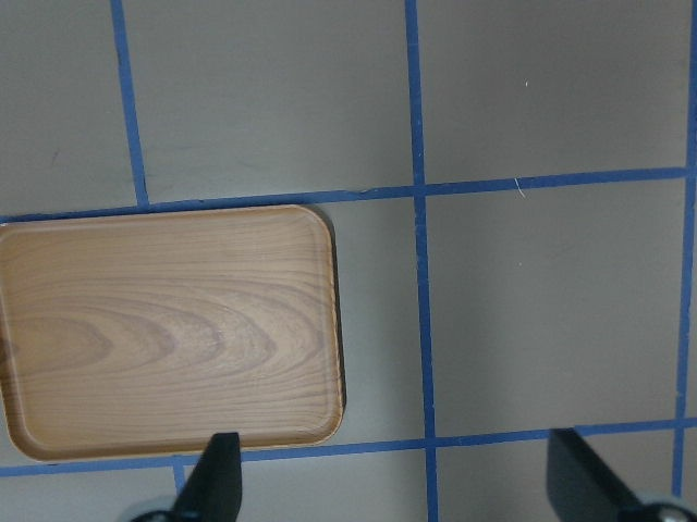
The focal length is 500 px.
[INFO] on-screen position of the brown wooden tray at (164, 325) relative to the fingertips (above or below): above
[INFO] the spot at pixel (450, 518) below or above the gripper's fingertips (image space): below
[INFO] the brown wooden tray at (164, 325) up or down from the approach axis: down
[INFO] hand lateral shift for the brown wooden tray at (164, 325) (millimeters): 184 to the left
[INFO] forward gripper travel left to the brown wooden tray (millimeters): 296
